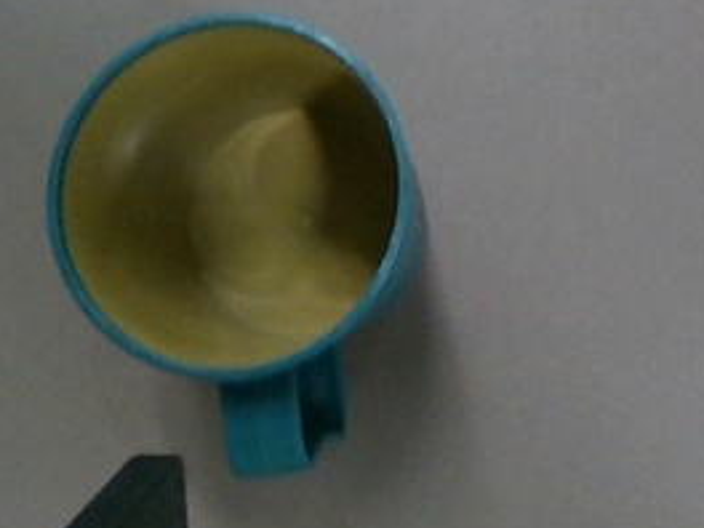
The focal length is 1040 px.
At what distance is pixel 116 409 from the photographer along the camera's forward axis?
34.0 centimetres

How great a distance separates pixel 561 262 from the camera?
324 millimetres

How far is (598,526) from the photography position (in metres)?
0.32

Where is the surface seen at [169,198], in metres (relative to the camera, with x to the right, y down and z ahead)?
(-0.053, -0.020, 0.323)

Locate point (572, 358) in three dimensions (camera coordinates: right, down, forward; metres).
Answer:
(0.069, 0.030, 0.322)

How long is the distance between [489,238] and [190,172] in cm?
9.5

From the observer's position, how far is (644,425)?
31.8cm

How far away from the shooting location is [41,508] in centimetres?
34.2

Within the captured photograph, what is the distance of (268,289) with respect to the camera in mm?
334

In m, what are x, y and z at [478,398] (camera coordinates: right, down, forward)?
(0.040, 0.041, 0.325)

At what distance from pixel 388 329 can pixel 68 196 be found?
0.11m

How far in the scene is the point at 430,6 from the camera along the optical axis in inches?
13.11

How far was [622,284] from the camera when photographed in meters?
0.32

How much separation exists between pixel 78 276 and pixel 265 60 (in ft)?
0.24

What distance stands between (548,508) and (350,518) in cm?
6.0

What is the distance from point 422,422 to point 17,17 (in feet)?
0.60

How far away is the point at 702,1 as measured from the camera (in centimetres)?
32.0

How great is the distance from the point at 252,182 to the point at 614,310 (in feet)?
0.40
